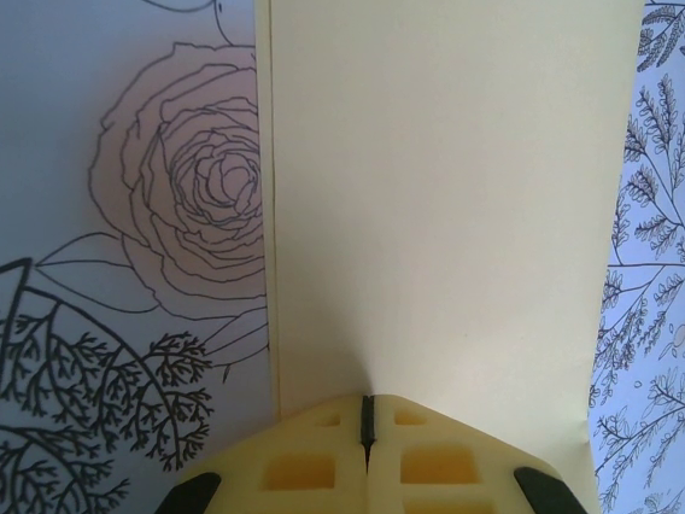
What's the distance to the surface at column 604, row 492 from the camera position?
16.4 cm
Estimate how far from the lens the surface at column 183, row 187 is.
6.7 cm
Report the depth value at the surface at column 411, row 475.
7.1 cm
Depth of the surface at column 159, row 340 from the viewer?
7.1 cm
